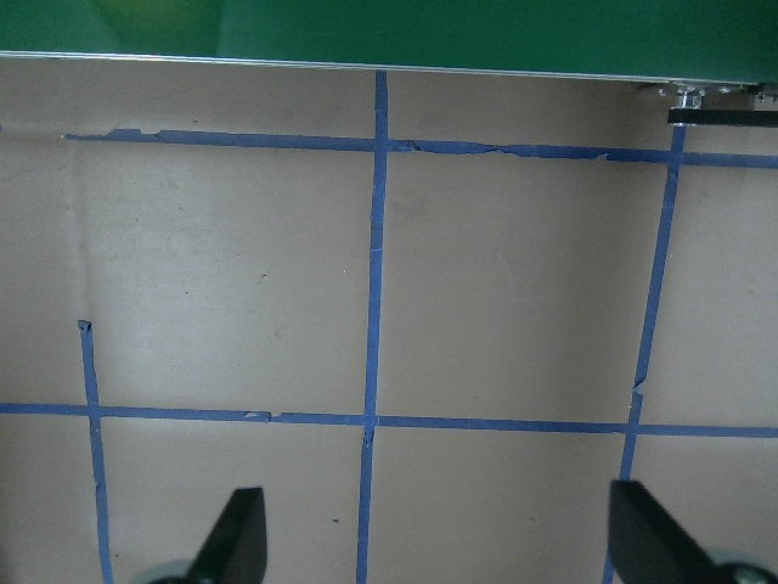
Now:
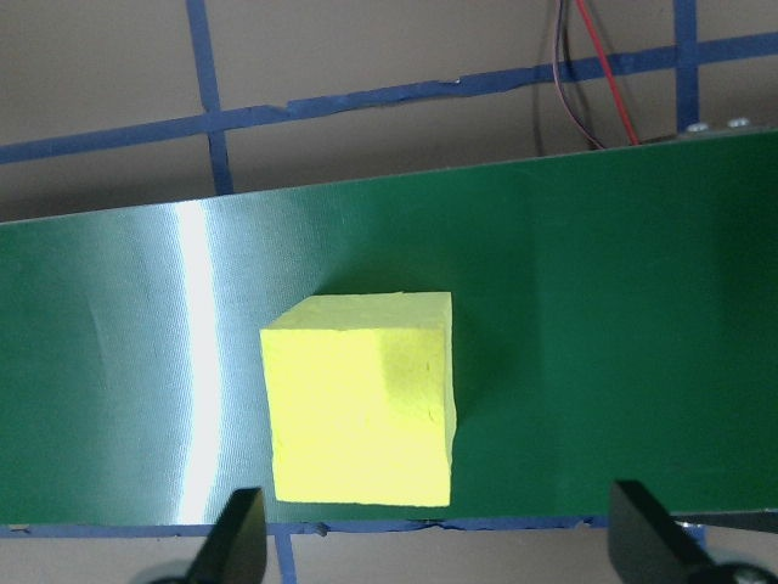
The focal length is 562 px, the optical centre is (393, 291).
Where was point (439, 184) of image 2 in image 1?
out of view
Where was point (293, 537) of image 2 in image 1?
[388, 157]
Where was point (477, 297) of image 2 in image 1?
out of view
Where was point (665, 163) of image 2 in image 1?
out of view
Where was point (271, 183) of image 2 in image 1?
out of view
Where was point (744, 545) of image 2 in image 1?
[699, 184]
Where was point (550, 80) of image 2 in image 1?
out of view
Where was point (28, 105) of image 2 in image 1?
out of view
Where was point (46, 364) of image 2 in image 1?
out of view
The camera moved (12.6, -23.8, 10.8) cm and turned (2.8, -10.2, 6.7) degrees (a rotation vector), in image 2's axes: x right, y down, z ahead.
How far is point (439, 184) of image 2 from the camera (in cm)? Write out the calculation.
Same point in image 1: out of view, so can't triangulate
Estimated depth ≈ 22.0 cm
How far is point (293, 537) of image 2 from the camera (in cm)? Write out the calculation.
Same point in image 1: (388, 157)
Lens distortion: small
Corrected for the turn = (388, 157) rotated by (-2.8, 10.2, -6.7) degrees = (474, 180)
Disparity in y = 180 - 537 = -357 px
Pixels from centre = 180 - 291 = -111 px
Depth = (focal length × move down - pixels from centre × move ahead) / disparity = (562 × (-23.8) - (-111) × 10.8) / (-357) = (-13375.6 - (-1198.8)) / (-357) = -12176.8 / (-357) = 34.1 cm
